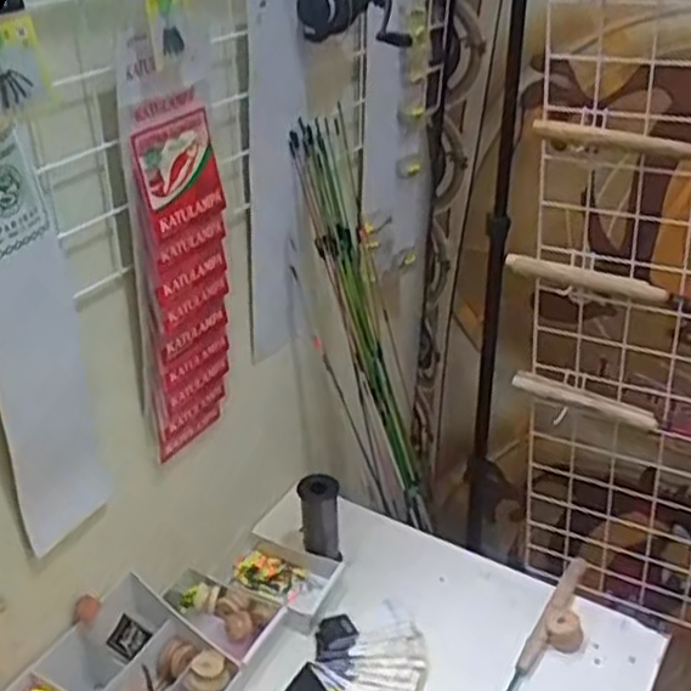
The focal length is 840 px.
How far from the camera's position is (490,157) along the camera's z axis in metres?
1.076

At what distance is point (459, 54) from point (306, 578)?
0.694 m

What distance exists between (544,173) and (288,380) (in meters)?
0.396

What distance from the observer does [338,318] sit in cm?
101.3

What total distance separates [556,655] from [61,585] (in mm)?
513

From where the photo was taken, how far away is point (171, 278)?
77.2 cm

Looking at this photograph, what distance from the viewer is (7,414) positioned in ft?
2.228

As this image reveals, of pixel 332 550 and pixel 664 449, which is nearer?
pixel 332 550

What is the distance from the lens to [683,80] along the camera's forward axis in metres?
0.889

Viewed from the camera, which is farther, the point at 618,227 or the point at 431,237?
the point at 431,237

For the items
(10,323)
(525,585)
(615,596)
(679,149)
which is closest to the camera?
(10,323)

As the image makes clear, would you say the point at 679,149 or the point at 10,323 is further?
the point at 679,149

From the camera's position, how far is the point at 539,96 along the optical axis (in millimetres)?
1002

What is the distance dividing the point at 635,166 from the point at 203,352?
0.518 m

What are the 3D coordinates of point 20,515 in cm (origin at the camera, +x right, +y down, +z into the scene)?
(-28.2, 14.7, 73.1)

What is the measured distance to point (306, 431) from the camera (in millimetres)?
1064

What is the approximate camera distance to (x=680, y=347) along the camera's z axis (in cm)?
111.7

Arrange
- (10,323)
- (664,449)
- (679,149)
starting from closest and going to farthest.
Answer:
(10,323)
(679,149)
(664,449)

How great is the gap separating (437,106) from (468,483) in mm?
590

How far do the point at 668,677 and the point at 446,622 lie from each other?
1.701ft

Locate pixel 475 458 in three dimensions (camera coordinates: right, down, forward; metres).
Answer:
(0.206, 0.179, 1.343)

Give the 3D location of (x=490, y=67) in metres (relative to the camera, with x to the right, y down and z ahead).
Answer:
(0.186, -0.358, 1.079)

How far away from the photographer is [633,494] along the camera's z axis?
1.171 m
